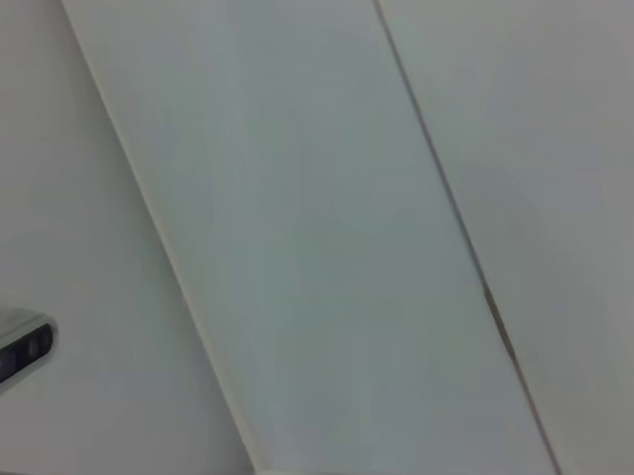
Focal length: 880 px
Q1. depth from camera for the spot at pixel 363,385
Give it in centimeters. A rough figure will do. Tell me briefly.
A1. Around 70 centimeters.

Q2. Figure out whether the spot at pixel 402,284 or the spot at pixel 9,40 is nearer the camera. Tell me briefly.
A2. Closer: the spot at pixel 402,284

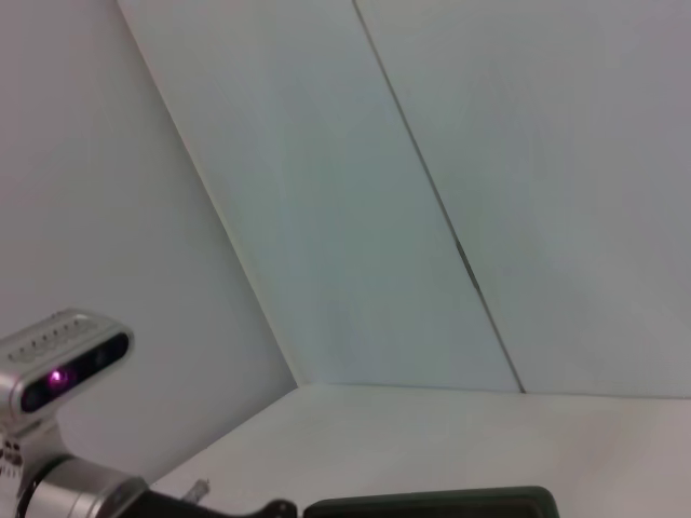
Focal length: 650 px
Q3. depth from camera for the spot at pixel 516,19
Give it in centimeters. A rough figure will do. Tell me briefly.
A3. Around 46 centimeters.

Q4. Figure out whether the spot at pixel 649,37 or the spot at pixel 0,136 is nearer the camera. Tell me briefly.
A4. Closer: the spot at pixel 649,37

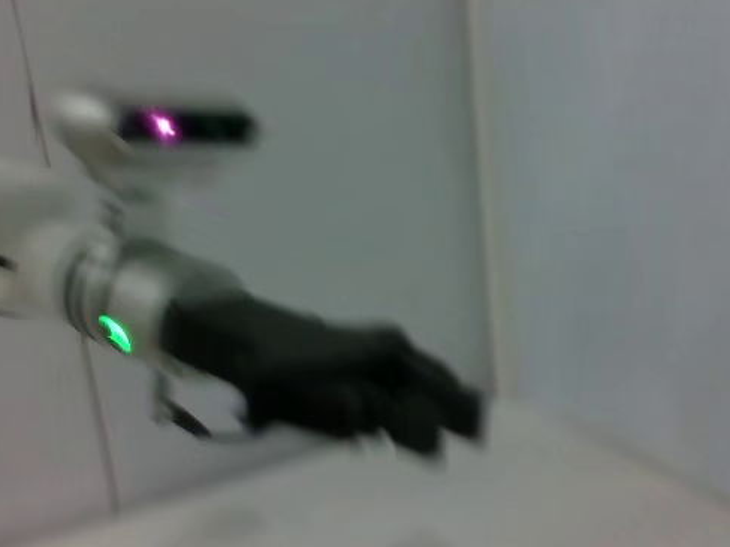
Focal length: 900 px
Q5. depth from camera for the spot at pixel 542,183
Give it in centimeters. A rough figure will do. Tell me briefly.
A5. Around 76 centimeters.

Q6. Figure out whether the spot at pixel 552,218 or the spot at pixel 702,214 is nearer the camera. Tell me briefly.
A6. Closer: the spot at pixel 702,214

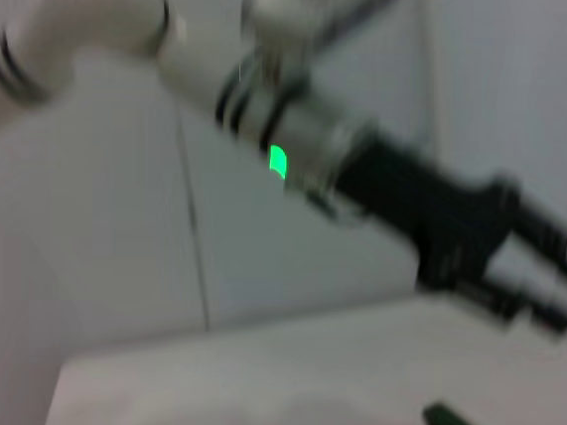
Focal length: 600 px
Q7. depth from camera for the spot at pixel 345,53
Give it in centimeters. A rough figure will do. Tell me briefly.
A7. Around 86 centimeters.

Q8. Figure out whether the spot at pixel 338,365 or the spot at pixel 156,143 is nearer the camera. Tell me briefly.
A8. Closer: the spot at pixel 338,365

